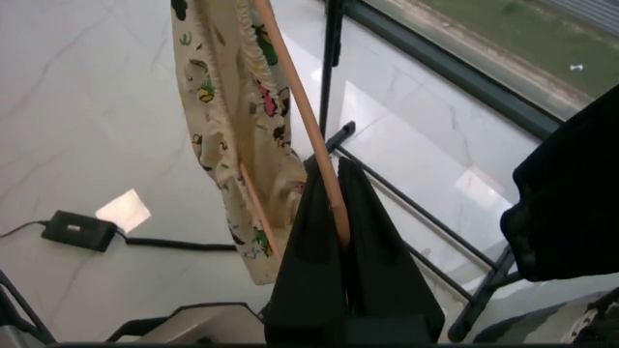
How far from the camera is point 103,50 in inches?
60.60

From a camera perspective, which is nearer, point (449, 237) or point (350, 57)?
point (449, 237)

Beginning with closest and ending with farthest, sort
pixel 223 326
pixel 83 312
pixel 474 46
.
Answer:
1. pixel 223 326
2. pixel 83 312
3. pixel 474 46

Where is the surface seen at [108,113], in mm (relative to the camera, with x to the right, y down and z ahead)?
(-855, -258, 1340)

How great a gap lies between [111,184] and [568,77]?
1702 mm

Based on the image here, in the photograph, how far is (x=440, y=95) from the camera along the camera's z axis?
1.418 meters

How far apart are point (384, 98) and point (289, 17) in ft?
2.390

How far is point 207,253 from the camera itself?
108.0cm

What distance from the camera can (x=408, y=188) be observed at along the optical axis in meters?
1.185

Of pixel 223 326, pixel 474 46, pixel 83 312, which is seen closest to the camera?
pixel 223 326

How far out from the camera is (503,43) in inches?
46.91

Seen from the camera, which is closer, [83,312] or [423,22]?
[83,312]

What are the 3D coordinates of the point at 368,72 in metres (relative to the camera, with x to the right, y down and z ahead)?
(0.290, -0.479, 1.495)

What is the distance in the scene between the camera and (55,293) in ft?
3.333

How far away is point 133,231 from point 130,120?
0.504 meters

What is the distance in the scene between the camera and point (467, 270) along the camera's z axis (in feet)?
3.420

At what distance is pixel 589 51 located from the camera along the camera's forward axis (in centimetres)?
101.5

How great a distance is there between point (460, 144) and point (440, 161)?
5.12 inches

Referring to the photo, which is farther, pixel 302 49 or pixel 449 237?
pixel 302 49

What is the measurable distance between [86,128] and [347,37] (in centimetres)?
127.3

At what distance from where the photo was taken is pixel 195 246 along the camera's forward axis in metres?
1.083

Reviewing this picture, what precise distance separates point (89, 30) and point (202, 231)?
1.326 metres

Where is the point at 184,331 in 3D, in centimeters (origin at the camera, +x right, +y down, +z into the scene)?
(-27.9, 35.6, 70.5)
